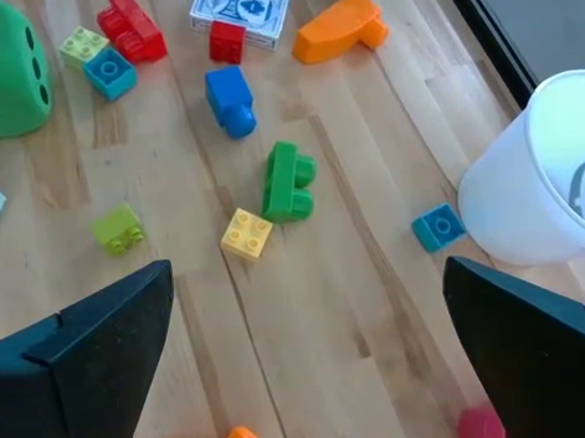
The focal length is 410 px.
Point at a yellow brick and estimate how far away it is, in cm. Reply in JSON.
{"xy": [247, 232], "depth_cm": 32.4}
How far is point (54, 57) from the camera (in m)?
0.375
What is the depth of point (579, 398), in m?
0.067
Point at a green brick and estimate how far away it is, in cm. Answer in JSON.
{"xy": [288, 202], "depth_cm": 32.7}
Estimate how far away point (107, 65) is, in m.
0.357
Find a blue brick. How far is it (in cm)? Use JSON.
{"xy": [437, 227], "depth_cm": 35.2}
